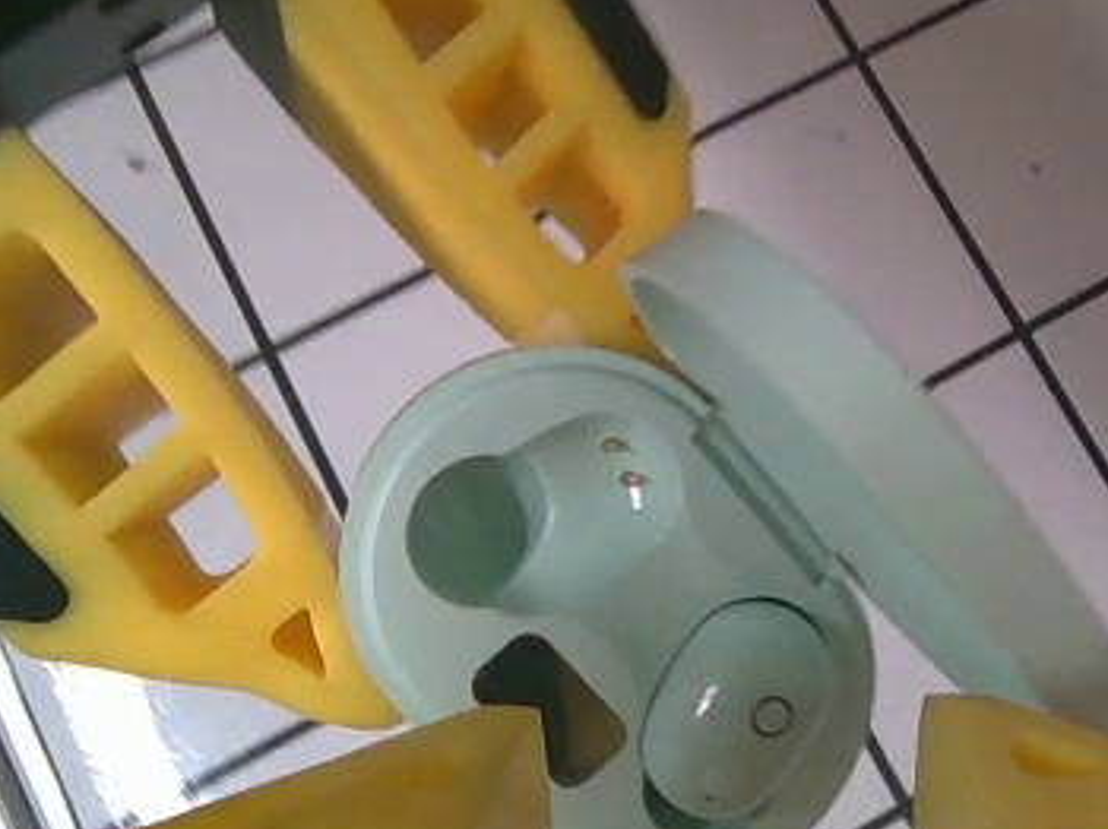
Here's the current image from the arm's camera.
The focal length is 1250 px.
**i need the depth for the lid @ <891, 485>
Give it in centimetres. Round it. Leave out the unit.**
9

**Please report the distance between the lens and the earbud @ <745, 697>. Give it in centimetres. Round it. Leave out the unit.**
12

